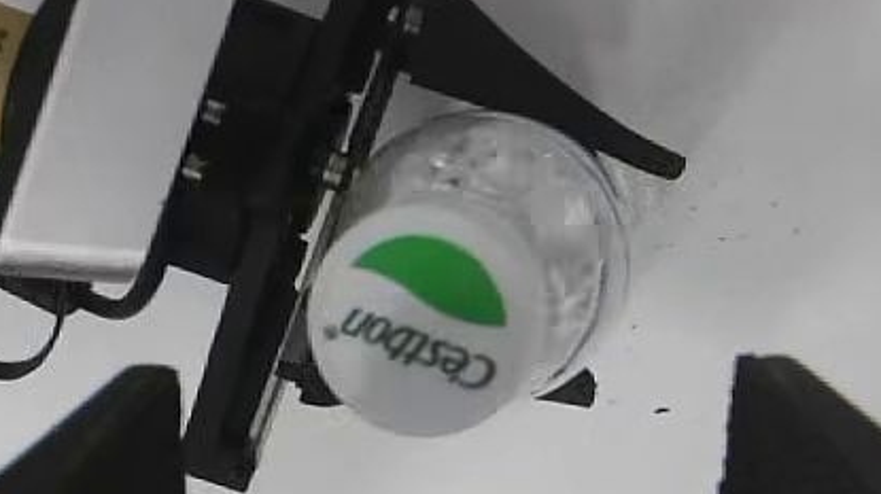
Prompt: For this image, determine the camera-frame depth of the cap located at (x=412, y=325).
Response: Looks like 13.6 centimetres.

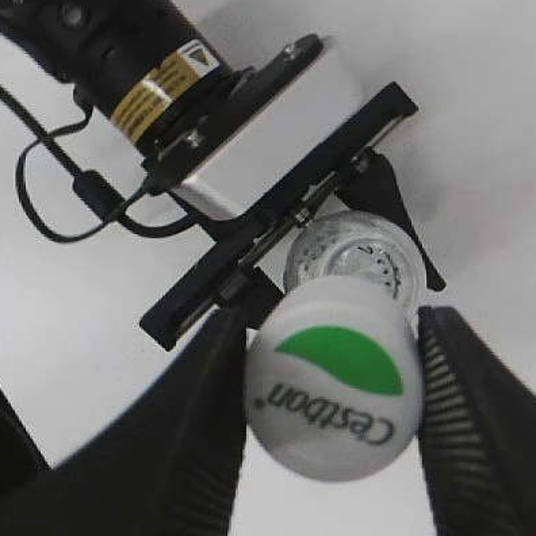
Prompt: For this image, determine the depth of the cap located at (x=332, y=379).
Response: Looks like 10.6 centimetres.

